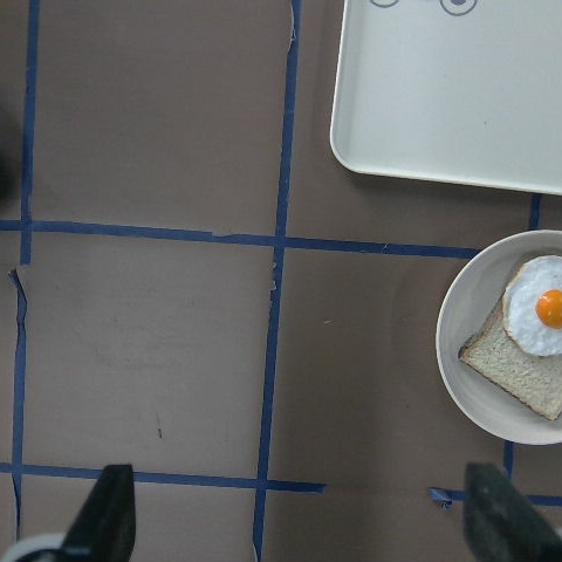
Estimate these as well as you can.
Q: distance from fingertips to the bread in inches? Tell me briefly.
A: The bread is located 17.1 in from the end effector's fingertips.
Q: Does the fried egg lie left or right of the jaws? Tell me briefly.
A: To reach the fried egg, the hand has to go right.
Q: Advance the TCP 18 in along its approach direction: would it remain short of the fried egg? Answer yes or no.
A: No.
